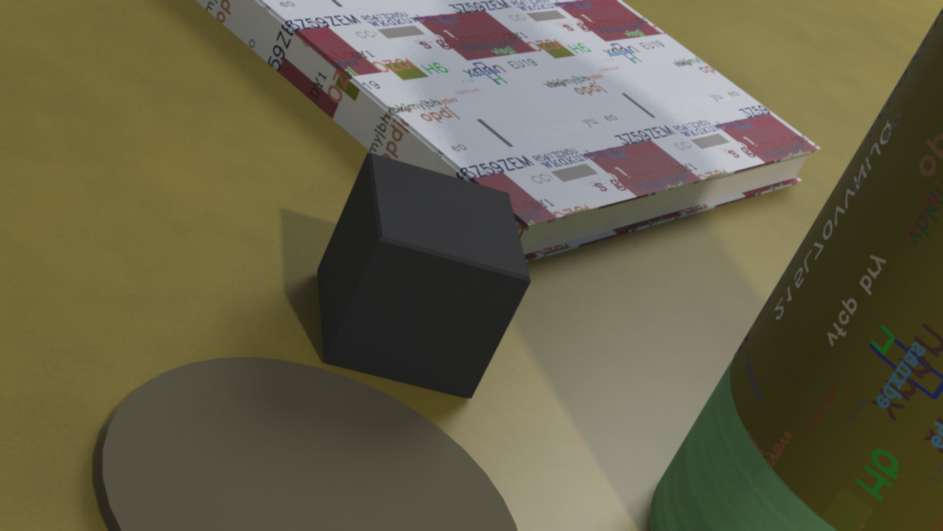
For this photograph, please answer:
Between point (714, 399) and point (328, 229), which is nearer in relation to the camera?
point (714, 399)

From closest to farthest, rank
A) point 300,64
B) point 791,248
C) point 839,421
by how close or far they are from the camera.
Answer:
point 839,421
point 300,64
point 791,248

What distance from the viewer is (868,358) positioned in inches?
12.97

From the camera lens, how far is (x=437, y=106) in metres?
0.483

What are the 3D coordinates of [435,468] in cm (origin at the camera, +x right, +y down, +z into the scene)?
(-0.8, 4.3, 36.6)

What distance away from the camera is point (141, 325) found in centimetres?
37.3

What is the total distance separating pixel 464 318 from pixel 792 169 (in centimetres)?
21.8

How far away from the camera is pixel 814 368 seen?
1.117 ft

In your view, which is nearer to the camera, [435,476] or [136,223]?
[435,476]

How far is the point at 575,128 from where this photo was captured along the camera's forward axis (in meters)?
0.507

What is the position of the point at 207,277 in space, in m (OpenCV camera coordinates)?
(-0.061, 0.003, 0.397)

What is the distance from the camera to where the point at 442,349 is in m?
0.389

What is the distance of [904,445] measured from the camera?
32.8cm

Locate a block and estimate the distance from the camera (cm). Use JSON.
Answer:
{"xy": [420, 277], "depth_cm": 37.7}

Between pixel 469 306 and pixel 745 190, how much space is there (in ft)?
0.630

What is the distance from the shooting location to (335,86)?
0.481m

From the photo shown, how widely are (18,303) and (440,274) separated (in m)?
0.090

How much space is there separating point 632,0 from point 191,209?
28.4cm
